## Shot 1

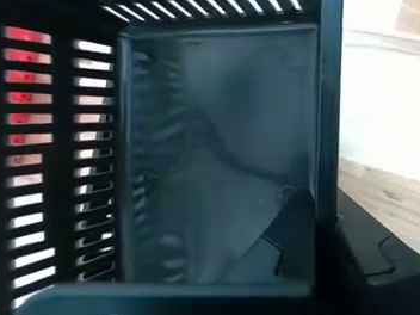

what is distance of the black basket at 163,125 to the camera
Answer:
Approximately 177 millimetres
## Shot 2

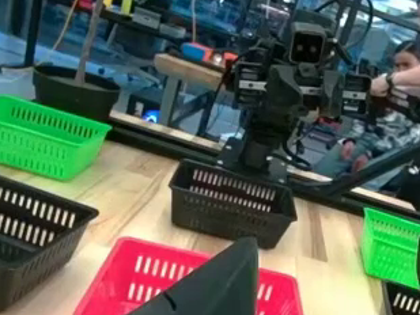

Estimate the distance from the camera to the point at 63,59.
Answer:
Approximately 4841 millimetres
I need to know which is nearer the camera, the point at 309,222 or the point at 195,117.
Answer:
The point at 309,222
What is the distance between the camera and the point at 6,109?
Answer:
Approximately 670 millimetres
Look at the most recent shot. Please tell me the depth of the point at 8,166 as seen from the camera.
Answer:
Approximately 596 millimetres
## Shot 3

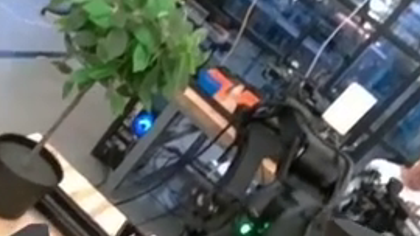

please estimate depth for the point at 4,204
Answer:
Approximately 740 millimetres
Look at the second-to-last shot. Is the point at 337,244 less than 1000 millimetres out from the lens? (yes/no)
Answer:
Yes
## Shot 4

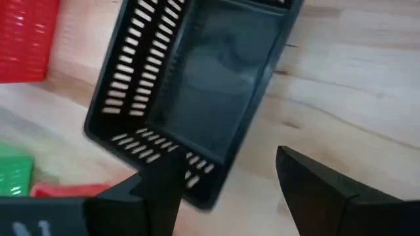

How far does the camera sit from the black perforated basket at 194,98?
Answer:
Approximately 190 millimetres
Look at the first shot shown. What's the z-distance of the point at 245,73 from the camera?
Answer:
Approximately 158 millimetres
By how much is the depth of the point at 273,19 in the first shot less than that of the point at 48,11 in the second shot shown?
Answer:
4623 millimetres
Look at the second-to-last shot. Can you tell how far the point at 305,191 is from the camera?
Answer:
Approximately 621 millimetres
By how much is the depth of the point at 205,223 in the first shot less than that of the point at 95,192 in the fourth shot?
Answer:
26 millimetres
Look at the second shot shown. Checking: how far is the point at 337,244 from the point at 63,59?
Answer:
Approximately 4663 millimetres
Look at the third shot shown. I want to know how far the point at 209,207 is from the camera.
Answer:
Approximately 651 millimetres
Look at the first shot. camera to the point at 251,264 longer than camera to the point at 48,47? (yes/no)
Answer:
No
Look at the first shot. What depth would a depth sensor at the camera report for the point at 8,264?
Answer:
Approximately 149 millimetres
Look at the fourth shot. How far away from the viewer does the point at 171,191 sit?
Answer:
Approximately 78 millimetres
